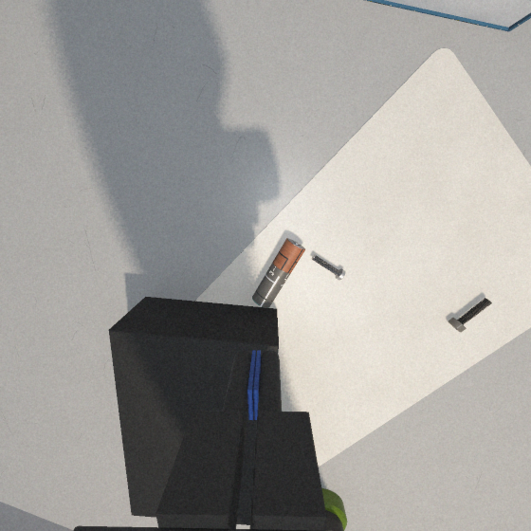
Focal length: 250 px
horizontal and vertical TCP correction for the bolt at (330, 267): Right: 2.6 in; up: 1.1 in
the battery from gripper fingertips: 3.9 in
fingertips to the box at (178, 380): Left: 2.9 in; down: 2.4 in; forward: 2.1 in
